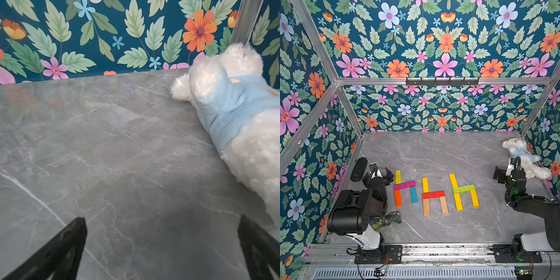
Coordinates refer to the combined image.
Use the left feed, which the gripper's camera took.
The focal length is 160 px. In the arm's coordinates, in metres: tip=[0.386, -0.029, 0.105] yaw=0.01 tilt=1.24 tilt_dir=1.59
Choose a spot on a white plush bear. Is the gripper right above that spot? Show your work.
White plush bear: at (254, 136)
Where the gripper would land: (157, 257)
Offset right in the picture ~ 0.093 m
Offset up in the picture ~ 0.077 m
Picture right, in the arm's axes = (cos(yaw), sin(yaw)) = (cos(0.01), sin(0.01)) = (1.000, 0.010)
Picture up, in the arm's axes = (-sin(yaw), cos(yaw)) = (-0.010, 1.000)
Move = offset right * picture right + offset up * picture up = 0.093 * (1.000, 0.010) + 0.077 * (-0.010, 1.000) = (0.092, 0.078) m
Goal = tip + move = (0.386, -0.029) + (0.092, 0.078) = (0.478, 0.049) m
Distance to move = sqrt(0.092**2 + 0.078**2) = 0.121 m
Lined up (within 0.02 m)? 0.121 >= 0.02, so no
